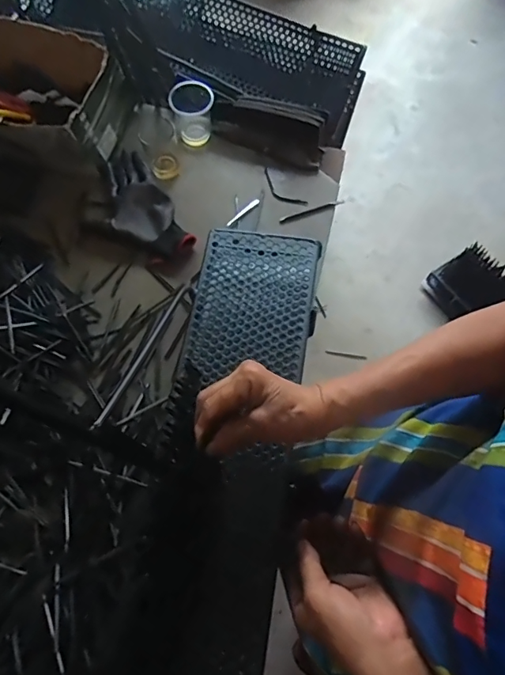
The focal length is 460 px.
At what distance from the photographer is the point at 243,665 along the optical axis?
422mm

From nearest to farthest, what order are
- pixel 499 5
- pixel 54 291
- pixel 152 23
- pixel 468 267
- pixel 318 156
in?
pixel 54 291 → pixel 318 156 → pixel 152 23 → pixel 468 267 → pixel 499 5

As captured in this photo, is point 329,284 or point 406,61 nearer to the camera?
point 329,284

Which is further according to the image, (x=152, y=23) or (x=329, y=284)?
(x=329, y=284)

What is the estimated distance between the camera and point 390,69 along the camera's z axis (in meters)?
1.60

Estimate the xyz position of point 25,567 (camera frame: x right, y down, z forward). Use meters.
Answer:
(-0.258, 0.261, 0.522)

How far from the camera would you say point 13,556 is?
0.53 meters

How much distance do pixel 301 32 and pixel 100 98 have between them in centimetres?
37.9

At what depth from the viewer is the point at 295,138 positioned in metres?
0.75

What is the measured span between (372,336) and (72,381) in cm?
83.7

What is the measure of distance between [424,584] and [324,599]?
80 mm

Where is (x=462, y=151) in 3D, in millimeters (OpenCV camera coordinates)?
(672, -593, 1442)

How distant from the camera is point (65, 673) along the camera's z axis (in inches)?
18.25

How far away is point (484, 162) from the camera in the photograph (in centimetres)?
140.7

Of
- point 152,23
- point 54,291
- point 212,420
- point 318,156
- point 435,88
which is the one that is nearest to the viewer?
point 212,420

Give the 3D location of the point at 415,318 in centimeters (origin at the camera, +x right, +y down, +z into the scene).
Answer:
(45.1, -5.3, 125.2)

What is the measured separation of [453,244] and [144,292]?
3.346 feet

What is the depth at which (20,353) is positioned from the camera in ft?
1.97

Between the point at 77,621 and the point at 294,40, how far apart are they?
93.9 cm

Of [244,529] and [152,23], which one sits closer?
[244,529]

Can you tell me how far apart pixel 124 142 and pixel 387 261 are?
821 mm

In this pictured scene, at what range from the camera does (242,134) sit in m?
0.77

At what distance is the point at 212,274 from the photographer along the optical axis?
0.59m
